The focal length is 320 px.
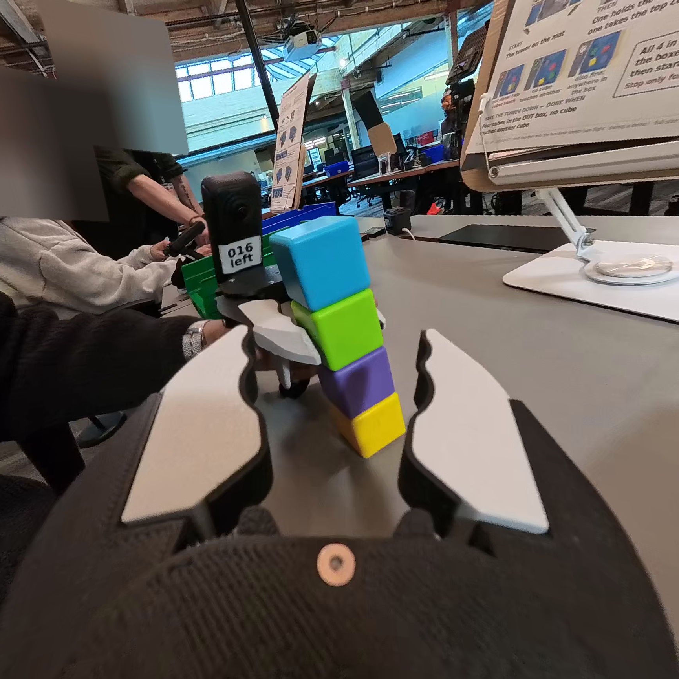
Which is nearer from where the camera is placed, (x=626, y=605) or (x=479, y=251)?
(x=626, y=605)

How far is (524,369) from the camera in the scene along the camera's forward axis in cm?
27.8

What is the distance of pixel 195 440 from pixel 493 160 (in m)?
0.404

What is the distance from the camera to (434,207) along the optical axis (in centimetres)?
349.0

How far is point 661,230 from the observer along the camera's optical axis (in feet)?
1.433

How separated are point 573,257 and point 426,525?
498mm

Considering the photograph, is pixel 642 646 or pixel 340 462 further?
pixel 340 462

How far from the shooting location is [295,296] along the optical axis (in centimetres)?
18.8

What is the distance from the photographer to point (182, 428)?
0.256ft

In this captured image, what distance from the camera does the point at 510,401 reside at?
0.090 m

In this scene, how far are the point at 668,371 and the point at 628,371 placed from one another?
23mm

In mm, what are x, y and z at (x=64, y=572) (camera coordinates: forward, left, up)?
(51, 45, -38)

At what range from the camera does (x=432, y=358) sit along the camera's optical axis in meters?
0.107

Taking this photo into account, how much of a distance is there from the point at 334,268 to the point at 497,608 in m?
0.152

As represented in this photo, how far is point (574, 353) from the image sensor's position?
27.9 cm

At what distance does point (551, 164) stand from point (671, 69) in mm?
83

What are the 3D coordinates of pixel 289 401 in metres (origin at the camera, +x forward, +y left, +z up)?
(0.327, 0.053, -0.065)

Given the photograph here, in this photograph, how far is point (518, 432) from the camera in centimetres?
8.0

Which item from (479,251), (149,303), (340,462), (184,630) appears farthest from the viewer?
(149,303)

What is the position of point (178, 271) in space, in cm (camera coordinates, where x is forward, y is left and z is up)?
(83.5, 42.6, 17.8)

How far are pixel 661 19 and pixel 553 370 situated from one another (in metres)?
0.262

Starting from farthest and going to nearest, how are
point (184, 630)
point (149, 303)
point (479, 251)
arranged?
point (149, 303) > point (479, 251) > point (184, 630)
